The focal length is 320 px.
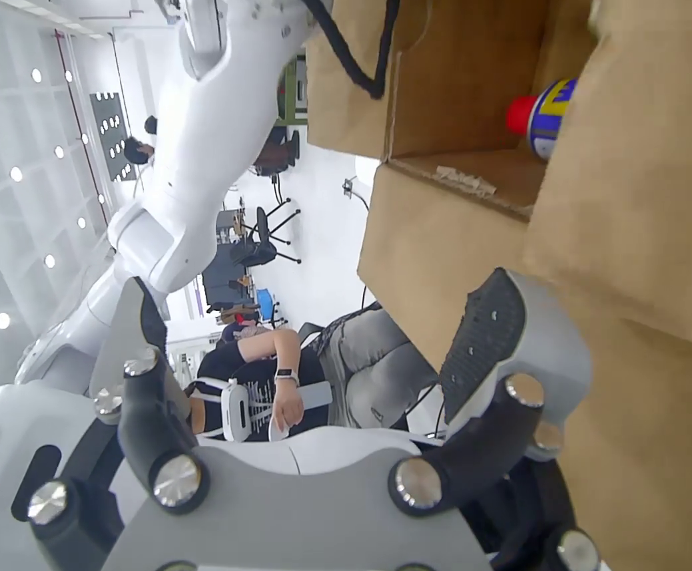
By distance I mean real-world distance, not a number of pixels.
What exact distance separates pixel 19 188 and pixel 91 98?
2.200 metres

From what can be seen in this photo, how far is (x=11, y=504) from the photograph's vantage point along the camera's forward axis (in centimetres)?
22.4

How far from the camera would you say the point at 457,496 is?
5.9cm

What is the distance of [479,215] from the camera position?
0.627ft

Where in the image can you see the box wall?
(463, 25)

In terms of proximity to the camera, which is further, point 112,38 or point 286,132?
point 112,38

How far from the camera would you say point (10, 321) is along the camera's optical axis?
3.591 meters

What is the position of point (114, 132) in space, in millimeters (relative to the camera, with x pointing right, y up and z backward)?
(-4237, 2782, -5094)

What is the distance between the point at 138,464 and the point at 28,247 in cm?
591.7

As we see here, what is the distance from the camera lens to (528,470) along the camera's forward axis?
0.257 feet

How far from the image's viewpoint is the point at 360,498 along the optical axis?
58mm

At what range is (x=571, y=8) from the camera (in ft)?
0.814

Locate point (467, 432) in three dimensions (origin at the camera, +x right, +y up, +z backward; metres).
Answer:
(0.025, -0.030, -0.069)

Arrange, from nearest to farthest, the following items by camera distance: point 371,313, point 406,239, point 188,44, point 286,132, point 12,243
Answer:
point 188,44 → point 406,239 → point 371,313 → point 286,132 → point 12,243

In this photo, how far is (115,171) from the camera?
5.349m

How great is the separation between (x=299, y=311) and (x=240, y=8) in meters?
3.582

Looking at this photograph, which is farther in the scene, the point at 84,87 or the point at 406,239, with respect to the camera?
the point at 84,87

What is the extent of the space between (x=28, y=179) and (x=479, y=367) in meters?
6.204
